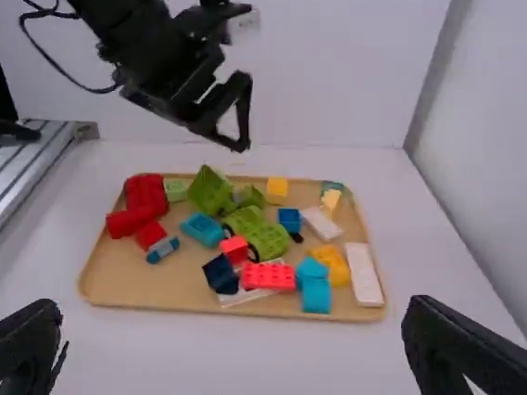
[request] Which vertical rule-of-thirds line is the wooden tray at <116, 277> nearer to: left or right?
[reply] Left.
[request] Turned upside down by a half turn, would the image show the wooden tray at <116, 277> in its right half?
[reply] Yes.
